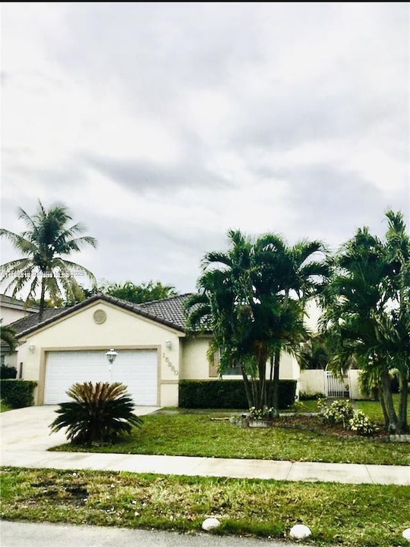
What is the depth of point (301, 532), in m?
4.289
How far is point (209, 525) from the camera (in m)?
4.562
